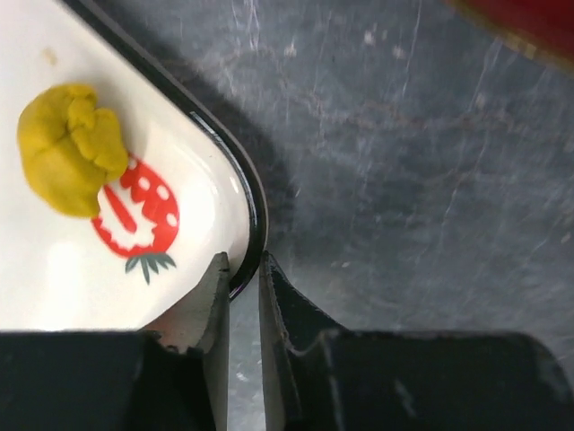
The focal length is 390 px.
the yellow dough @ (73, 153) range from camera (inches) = 5.6
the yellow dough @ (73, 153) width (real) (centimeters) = 3.7
